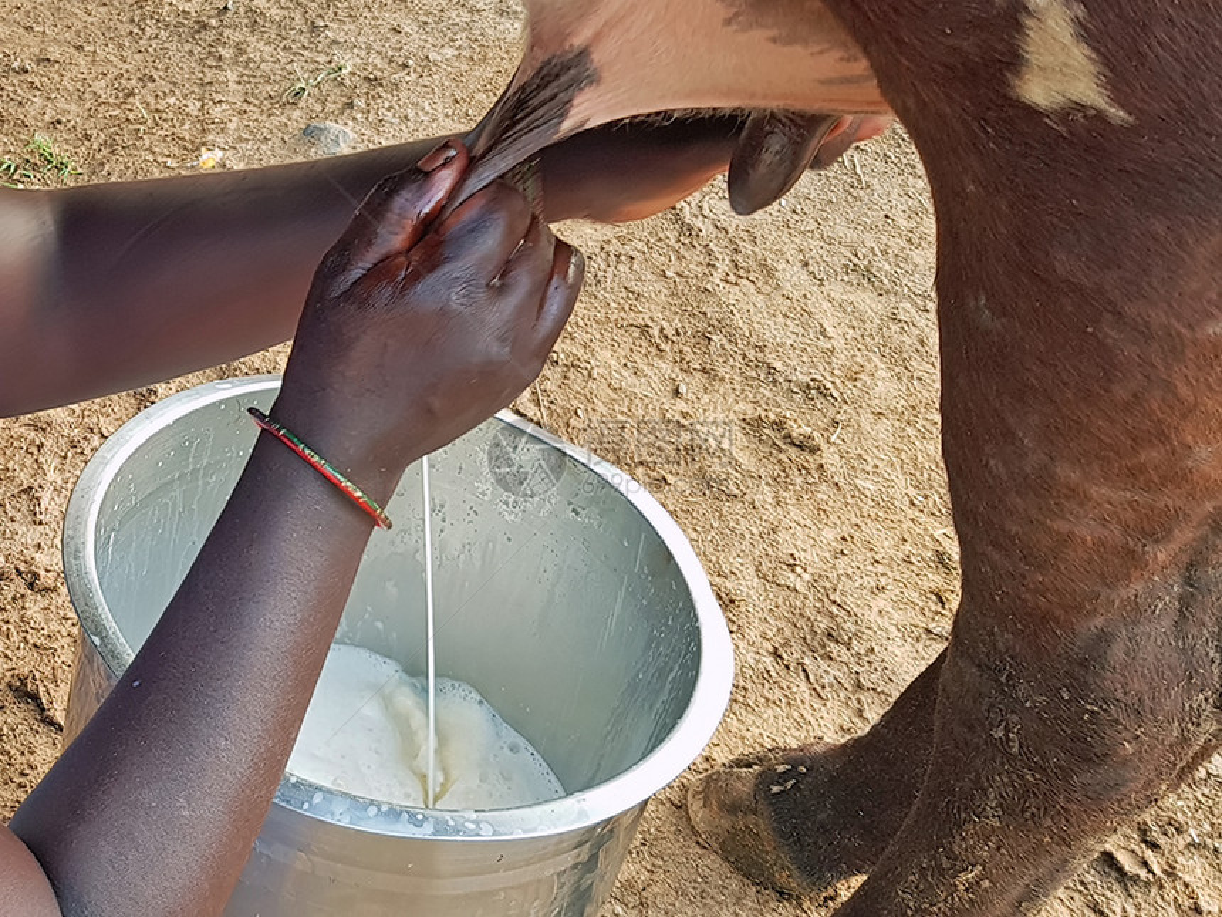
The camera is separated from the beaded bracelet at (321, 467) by 66.1 cm.
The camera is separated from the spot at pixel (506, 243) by 68.4 cm.
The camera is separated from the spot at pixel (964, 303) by 69.8 cm.
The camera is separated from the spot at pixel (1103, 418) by 67.7 cm.
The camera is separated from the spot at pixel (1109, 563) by 71.6 cm.
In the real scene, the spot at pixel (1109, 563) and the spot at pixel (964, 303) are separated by 10.1 cm, point to point.
